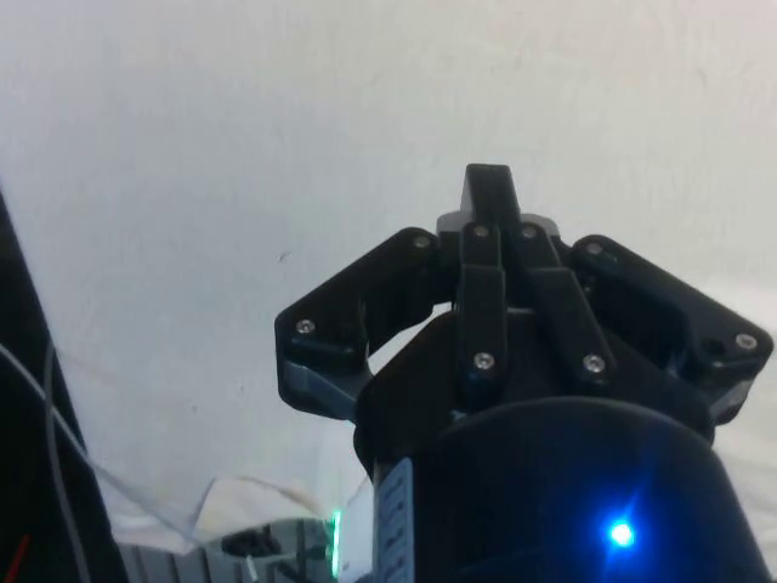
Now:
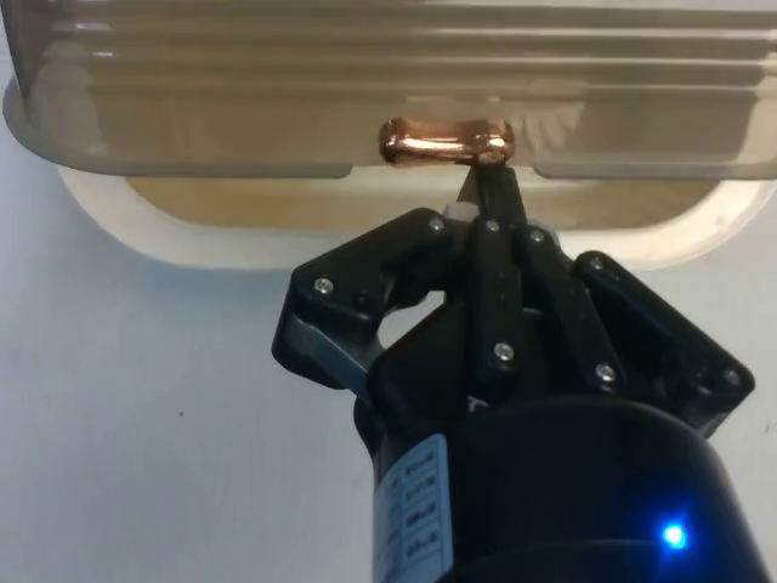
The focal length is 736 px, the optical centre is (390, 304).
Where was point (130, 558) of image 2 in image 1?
[151, 149]
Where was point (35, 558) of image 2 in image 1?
[57, 146]
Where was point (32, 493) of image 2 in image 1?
[43, 76]
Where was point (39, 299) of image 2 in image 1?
out of view
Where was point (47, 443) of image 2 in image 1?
[52, 20]
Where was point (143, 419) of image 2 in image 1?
out of view
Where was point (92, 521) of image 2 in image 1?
[109, 109]
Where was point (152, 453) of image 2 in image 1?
[161, 34]
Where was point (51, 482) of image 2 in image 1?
[61, 64]
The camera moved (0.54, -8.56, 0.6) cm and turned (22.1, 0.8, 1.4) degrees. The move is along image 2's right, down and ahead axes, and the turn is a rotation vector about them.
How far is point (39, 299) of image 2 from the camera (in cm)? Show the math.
In image 1: out of view, so can't triangulate
Depth by eye ≈ 51.4 cm
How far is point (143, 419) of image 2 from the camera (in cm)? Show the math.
In image 1: out of view, so can't triangulate
Depth by eye ≈ 54.2 cm
